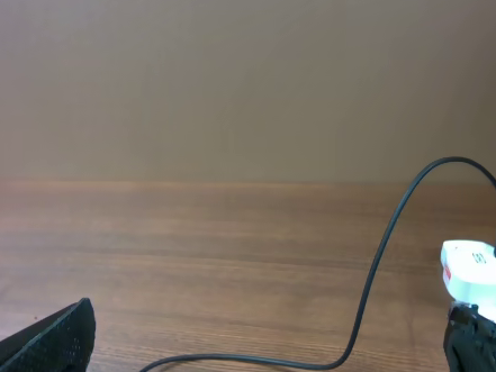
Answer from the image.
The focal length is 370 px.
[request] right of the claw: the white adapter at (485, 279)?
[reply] yes
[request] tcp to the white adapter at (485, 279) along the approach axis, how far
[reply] 0.175 metres from the fingertips.
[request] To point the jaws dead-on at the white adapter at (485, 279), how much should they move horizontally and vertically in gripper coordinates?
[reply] The gripper should go 0.179 metres to the right and 0.125 metres down.
